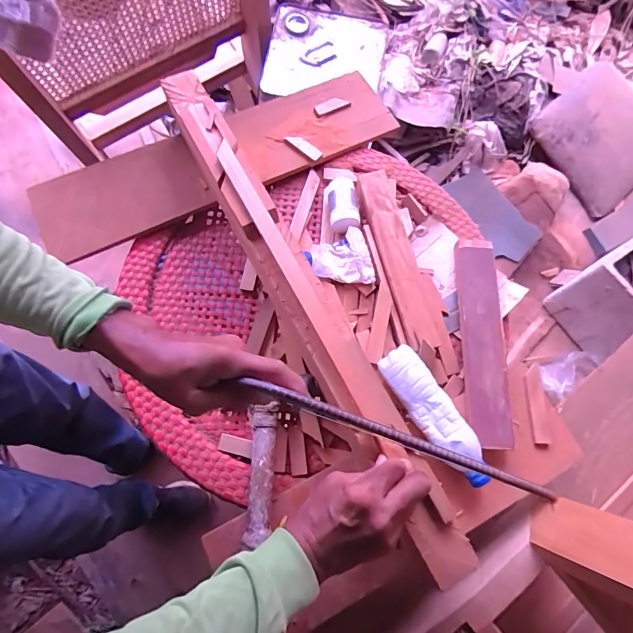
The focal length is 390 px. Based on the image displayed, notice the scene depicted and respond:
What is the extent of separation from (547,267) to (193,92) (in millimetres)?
1322

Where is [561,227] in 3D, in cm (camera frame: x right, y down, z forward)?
(89.0, -32.4, 143.0)

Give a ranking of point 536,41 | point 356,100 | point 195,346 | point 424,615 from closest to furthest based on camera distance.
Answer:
point 195,346
point 424,615
point 356,100
point 536,41

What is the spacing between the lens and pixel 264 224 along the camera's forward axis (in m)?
0.492

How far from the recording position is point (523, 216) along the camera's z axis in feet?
4.642

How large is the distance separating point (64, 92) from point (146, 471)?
0.976m

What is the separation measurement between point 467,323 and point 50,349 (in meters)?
1.222

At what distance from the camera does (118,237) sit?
61.1cm

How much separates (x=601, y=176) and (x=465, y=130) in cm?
54.8

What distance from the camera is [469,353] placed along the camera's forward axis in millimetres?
578

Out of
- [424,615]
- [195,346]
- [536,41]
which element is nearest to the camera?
[195,346]

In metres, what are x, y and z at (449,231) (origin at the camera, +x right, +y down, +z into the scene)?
(0.223, -0.142, 0.661)

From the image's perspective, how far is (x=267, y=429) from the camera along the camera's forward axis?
1.704 ft

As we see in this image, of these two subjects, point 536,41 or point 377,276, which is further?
point 536,41

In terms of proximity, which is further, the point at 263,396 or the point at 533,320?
the point at 533,320

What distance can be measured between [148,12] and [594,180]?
4.967 ft

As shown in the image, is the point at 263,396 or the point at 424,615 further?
the point at 424,615

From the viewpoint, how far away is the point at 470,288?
60.2 cm

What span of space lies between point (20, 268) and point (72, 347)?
0.273ft

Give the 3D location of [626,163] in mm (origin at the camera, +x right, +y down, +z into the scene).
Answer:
(1146, -566, 1458)

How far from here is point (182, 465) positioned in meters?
0.530

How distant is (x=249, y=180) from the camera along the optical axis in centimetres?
51.2

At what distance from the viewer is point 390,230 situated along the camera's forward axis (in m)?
0.603
